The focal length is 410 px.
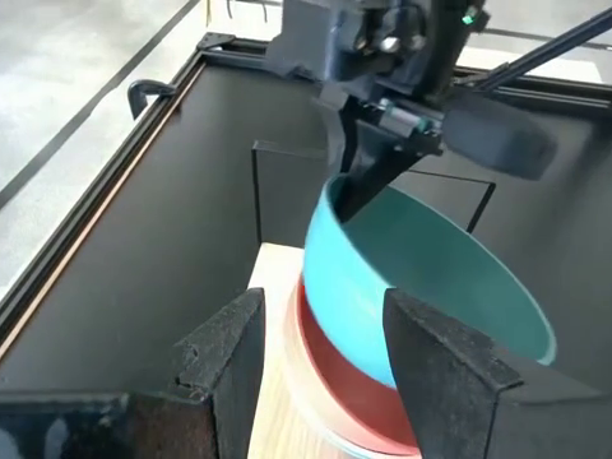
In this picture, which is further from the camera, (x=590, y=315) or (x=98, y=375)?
(x=590, y=315)

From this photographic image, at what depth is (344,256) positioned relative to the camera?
0.631 feet

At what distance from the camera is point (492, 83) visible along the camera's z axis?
67.7cm

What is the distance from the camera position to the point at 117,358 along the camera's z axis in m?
0.408

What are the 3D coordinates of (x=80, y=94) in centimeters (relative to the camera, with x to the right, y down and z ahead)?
(-122.7, -73.3, 218.9)

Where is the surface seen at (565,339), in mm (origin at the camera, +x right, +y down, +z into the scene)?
(270, 115, 438)

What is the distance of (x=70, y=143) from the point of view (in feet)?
6.260

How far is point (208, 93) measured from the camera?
698mm

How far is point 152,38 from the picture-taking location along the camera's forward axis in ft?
8.669

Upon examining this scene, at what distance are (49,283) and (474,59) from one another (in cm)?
75.5

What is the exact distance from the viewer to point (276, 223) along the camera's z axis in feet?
1.411

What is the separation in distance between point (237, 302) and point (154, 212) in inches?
18.67

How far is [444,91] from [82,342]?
1.346 ft

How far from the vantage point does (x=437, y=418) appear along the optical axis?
0.077 metres

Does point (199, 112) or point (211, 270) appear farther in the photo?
point (199, 112)

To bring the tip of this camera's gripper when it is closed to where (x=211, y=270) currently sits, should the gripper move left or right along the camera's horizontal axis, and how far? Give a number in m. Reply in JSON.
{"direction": "left", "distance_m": 0.116}

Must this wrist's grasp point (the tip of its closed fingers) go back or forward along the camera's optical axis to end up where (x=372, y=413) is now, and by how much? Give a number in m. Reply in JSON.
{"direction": "forward", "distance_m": 0.125}

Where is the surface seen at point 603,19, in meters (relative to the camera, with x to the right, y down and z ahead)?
(0.408, -0.288, 0.583)

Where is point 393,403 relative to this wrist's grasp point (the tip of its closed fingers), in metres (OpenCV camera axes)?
(0.045, 0.081, 0.131)

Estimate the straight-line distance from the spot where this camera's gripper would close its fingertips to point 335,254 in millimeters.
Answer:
88

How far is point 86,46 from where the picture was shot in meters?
2.540

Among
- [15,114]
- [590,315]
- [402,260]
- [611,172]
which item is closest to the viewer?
[402,260]

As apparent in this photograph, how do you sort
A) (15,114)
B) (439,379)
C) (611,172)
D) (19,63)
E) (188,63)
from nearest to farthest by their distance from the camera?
(439,379), (611,172), (188,63), (15,114), (19,63)

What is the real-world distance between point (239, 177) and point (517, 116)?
0.427 meters

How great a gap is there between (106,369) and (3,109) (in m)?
2.306

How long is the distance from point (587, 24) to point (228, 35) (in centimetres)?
58.0

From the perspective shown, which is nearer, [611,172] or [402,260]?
[402,260]
